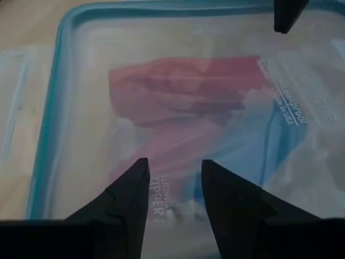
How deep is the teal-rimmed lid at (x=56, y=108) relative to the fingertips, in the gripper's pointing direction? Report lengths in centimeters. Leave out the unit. 9.2
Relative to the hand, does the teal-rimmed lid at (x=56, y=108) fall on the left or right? left
